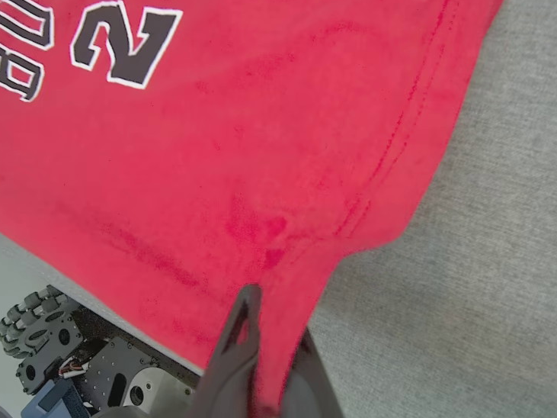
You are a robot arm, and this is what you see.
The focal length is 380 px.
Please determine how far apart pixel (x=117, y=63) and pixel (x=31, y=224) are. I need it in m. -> 0.103m
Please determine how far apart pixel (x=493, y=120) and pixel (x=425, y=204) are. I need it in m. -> 0.040m
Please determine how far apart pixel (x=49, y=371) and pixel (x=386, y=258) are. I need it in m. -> 0.474m
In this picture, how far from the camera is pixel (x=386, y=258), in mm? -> 165mm
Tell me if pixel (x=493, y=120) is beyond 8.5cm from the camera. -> yes
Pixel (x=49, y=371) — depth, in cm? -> 43.9cm
